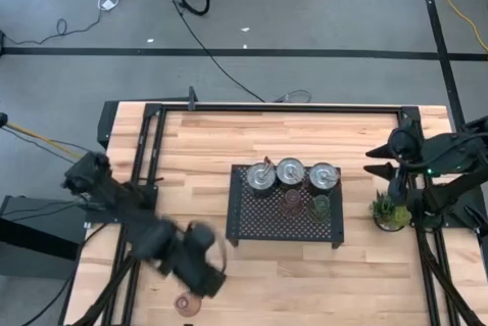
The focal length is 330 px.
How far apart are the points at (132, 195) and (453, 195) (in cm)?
86.8
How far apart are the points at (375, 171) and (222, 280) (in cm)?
37.9
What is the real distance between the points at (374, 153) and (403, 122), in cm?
8.8
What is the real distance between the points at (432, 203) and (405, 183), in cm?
37.7
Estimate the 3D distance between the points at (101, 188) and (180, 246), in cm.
17.7
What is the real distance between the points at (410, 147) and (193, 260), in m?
0.427
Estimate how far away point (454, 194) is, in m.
0.857
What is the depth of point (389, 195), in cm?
58.5
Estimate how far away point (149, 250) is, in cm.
52.4
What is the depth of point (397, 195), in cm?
57.9
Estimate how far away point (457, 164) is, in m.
0.485
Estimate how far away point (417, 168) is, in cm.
60.1
